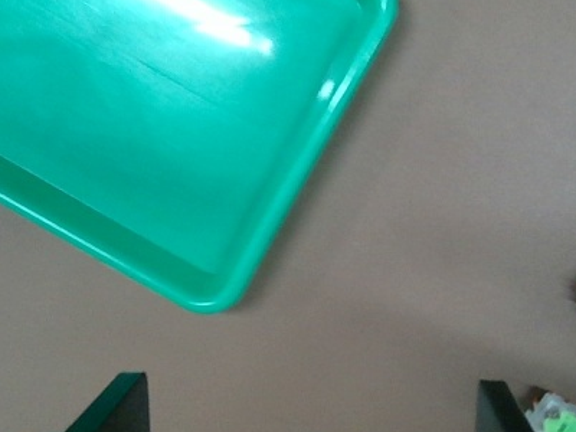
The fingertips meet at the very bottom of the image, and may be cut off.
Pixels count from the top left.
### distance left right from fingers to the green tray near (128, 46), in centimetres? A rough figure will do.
14 centimetres to the left

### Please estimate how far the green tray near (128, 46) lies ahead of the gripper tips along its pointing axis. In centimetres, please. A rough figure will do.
22 centimetres

